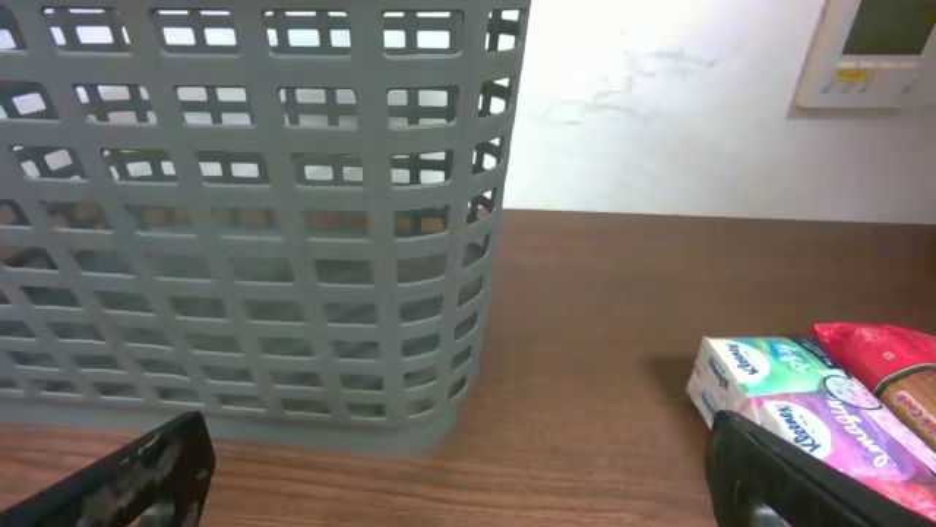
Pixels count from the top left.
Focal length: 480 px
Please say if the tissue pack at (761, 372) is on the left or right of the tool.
Right.
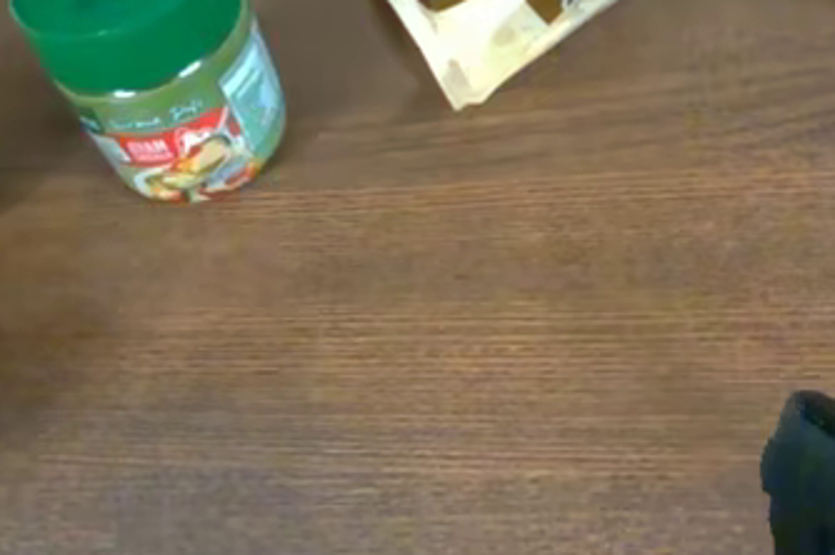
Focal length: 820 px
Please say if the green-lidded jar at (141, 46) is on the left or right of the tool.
Left.
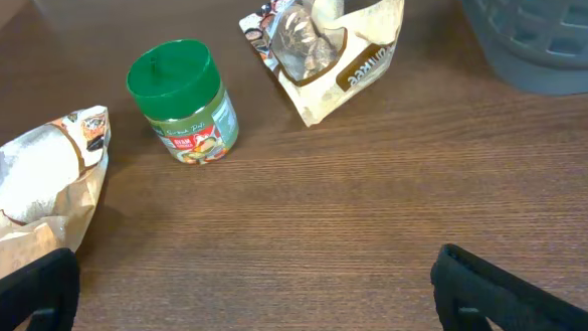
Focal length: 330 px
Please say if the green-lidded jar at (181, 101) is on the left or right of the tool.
Left.
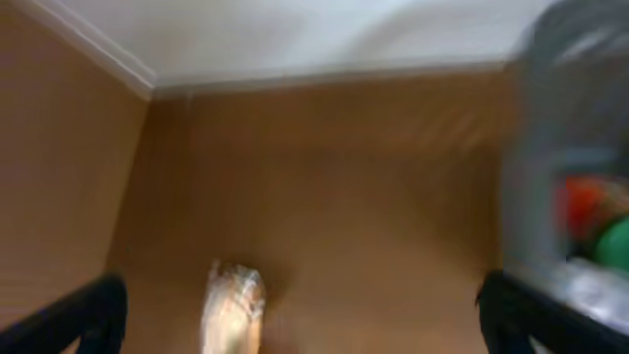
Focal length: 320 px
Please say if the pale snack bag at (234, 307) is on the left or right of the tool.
Left.
